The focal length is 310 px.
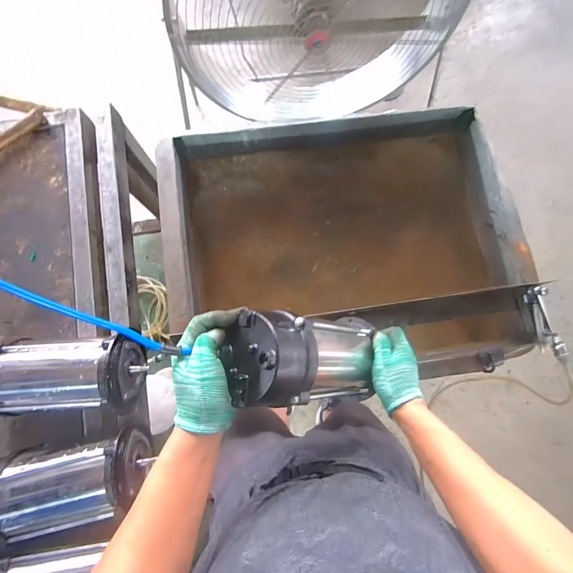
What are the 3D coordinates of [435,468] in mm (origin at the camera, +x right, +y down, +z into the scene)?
(191, 234, 394)

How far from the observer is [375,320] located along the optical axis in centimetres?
63.0

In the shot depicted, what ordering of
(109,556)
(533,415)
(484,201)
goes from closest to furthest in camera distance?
1. (109,556)
2. (484,201)
3. (533,415)

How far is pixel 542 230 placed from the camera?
5.157 ft

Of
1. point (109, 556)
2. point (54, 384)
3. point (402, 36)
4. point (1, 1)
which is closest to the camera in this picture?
point (109, 556)

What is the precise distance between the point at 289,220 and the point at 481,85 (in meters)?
1.533

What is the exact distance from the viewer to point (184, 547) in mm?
305

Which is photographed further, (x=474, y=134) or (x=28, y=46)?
(x=28, y=46)

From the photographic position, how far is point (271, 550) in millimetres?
299

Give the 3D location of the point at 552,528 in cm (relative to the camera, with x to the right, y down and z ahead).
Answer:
(28.5, 25.9, 32.8)

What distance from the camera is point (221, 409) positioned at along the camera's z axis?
1.149 ft

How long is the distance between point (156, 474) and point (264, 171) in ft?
2.195

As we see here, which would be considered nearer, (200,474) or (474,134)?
(200,474)

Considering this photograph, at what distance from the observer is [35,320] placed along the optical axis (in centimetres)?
61.5

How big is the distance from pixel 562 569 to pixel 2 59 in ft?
8.191

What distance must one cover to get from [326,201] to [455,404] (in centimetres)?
112.6

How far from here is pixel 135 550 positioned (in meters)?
0.290

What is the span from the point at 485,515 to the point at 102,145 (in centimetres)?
88.4

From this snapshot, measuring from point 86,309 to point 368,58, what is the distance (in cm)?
106.5

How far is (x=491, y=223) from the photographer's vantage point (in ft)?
2.283

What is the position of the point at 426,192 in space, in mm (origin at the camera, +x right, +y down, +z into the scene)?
(349, -235, 764)

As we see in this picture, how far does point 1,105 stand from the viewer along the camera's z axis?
723mm

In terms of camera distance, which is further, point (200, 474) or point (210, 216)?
point (210, 216)
